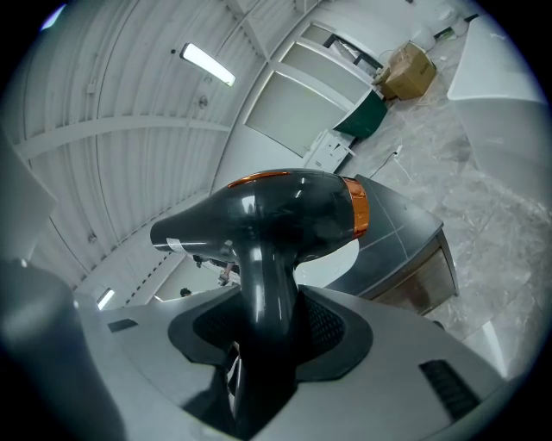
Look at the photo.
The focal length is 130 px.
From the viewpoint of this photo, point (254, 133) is 2.9 meters away.
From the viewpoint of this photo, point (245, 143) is 3.0 meters away.
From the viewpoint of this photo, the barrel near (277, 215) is 0.1 meters away.
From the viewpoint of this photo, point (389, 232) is 0.3 meters away.
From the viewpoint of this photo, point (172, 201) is 2.4 meters away.
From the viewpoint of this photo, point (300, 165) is 3.1 meters away.
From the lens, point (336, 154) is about 2.3 meters away.
